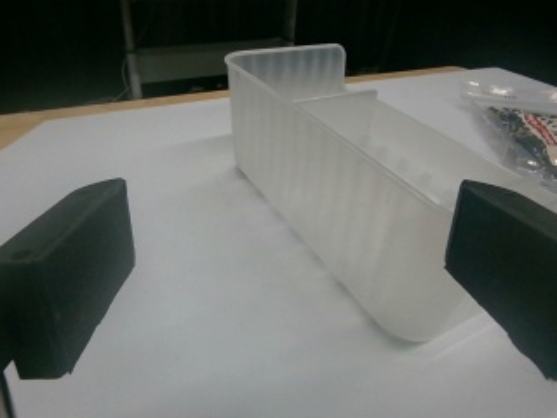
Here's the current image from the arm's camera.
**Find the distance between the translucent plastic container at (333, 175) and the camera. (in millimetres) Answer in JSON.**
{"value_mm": 201}

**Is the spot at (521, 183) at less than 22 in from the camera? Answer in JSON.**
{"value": true}

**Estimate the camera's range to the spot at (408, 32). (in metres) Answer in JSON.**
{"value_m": 1.490}

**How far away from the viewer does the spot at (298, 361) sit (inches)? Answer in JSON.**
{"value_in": 7.5}

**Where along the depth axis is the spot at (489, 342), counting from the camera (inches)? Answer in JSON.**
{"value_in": 8.2}

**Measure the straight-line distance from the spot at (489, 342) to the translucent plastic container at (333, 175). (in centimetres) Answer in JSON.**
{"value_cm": 12.6}

